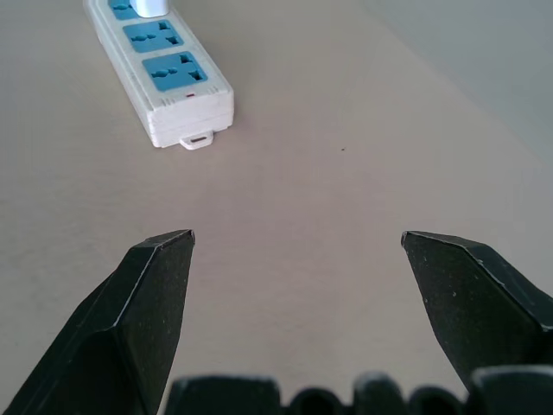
> For this image, is the camera closer to the point at (473, 350) or not, when compared with the point at (312, 308)? Reply YES or NO.
YES.
> For this image, is the camera closer to the point at (40, 210) or not, when compared with the point at (364, 147)? Reply YES or NO.
YES.
> For this image, is the camera closer to the point at (83, 332) or not, when compared with the point at (90, 64)? Reply YES or NO.
YES.
> How far is the point at (125, 161) from me, looking through this camera (centimeters)? Number only.
22.4
> Estimate how far the point at (125, 161) lies from the point at (473, 350) in the physical scene. Use centimeters. Number only.
21.5
